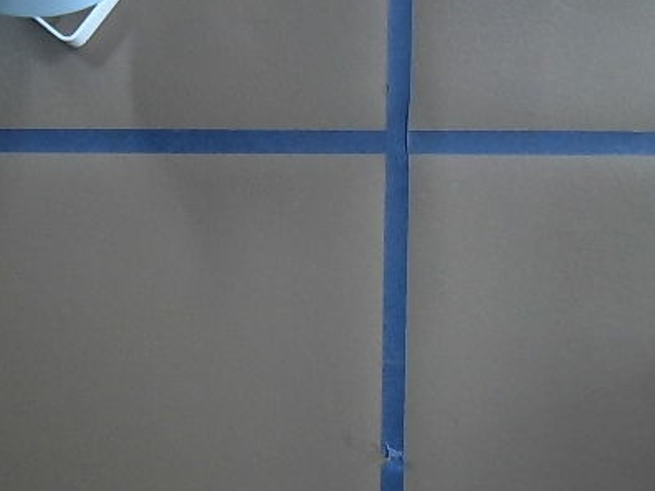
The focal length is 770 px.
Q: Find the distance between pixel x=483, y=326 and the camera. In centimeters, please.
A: 33.1 cm
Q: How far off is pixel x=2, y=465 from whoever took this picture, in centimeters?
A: 31.6 cm
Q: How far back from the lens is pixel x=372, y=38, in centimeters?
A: 32.0 cm
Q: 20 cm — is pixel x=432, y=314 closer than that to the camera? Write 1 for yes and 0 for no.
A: 0
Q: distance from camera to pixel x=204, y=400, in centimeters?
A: 32.2 cm
